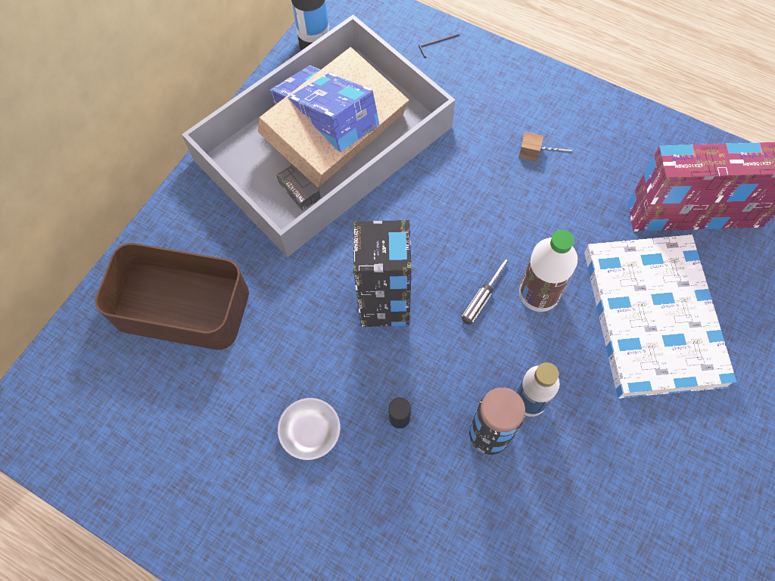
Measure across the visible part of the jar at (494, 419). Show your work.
Physical size ~ 5.7 cm
Opposite edges: (476, 410), (517, 431)
Size in the image = sqrt((517 - 476)**2 + (431 - 410)**2) = 46 px
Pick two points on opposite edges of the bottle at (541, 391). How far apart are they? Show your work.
Physical size ~ 4.7 cm
Opposite edges: (523, 378), (552, 399)
Size in the image = sqrt((552 - 523)**2 + (399 - 378)**2) = 36 px
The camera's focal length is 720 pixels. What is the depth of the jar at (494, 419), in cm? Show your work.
Depth = focal length * physical size / size in the image = 720 * 5.7 / 46 = 89.2 cm
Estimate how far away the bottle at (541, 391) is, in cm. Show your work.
Depth = focal length * physical size / size in the image = 720 * 4.7 / 36 = 94.0 cm
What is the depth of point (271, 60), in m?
1.354
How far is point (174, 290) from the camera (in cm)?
116.2
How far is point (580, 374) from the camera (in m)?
1.098
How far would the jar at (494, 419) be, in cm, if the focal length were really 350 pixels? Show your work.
Depth = focal length * physical size / size in the image = 350 * 5.7 / 46 = 43.4 cm
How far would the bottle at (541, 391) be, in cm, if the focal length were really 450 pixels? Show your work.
Depth = focal length * physical size / size in the image = 450 * 4.7 / 36 = 58.8 cm
